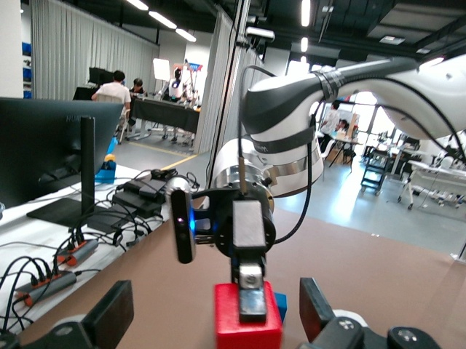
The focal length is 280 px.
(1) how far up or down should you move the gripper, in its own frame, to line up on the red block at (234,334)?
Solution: 55 millimeters down
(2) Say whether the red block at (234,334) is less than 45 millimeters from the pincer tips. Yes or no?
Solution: no
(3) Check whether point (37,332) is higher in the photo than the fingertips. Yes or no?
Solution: no
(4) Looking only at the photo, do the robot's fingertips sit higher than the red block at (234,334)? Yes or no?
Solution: yes
